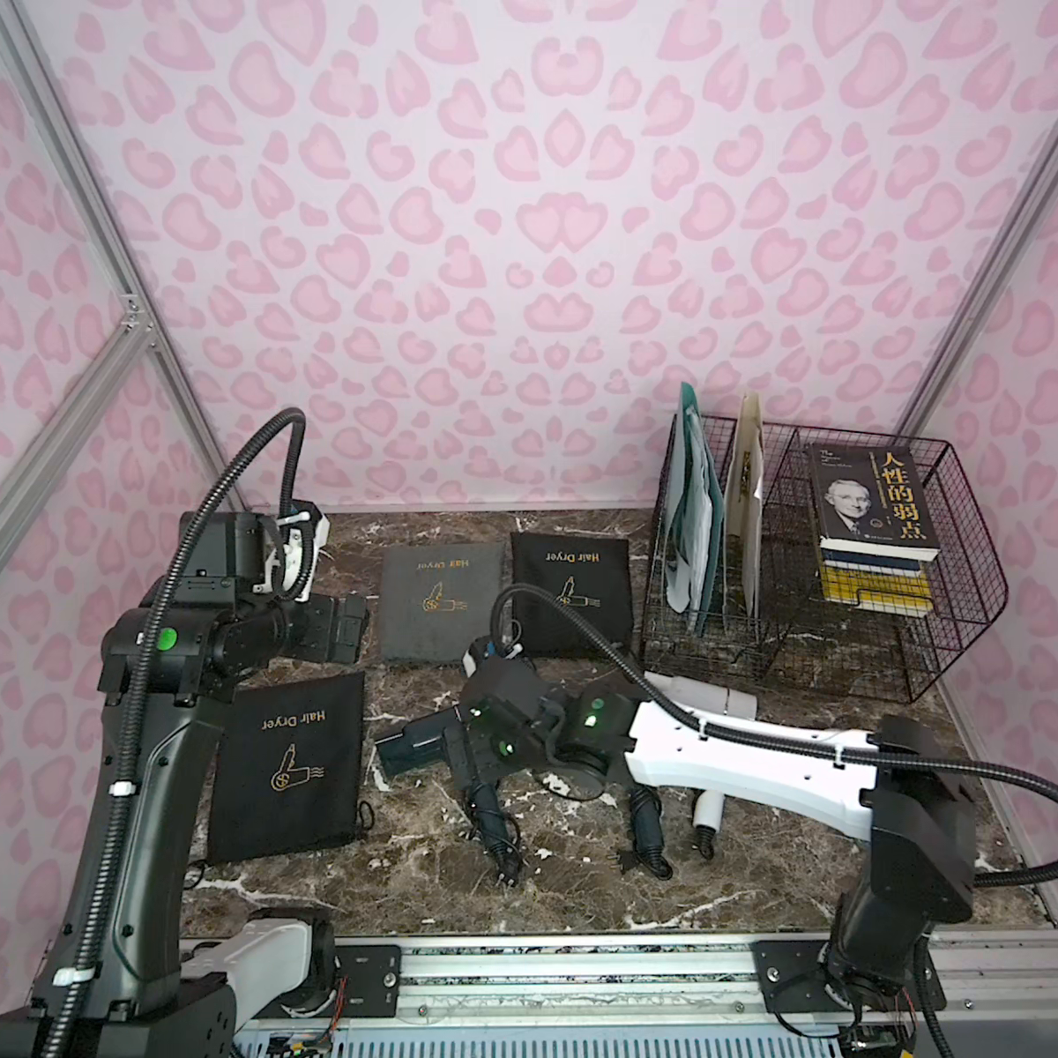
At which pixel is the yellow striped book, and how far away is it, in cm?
(842, 572), 99.0 cm
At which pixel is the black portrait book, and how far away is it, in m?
(871, 500), 0.932 m
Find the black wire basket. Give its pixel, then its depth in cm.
(886, 535), 88.3 cm
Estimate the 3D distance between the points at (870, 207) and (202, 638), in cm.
95.8
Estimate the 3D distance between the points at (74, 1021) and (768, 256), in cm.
106.4
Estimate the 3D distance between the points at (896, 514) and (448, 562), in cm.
68.8
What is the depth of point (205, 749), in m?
0.440
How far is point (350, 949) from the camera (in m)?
0.769
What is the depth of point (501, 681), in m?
0.599
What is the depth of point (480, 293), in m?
0.967
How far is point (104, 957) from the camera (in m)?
0.370
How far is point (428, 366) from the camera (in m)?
1.055
